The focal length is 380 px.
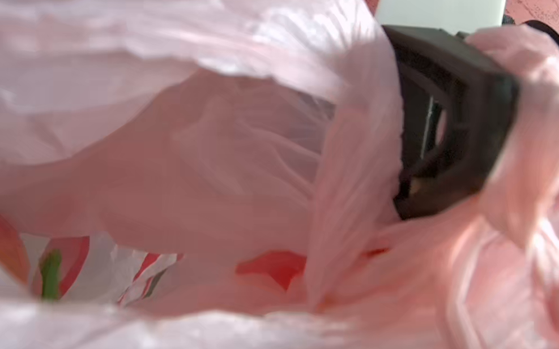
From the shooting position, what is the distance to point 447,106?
6.8 centimetres

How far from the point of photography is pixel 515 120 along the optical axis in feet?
0.178

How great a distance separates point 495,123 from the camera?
55 millimetres

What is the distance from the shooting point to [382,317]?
0.214 ft
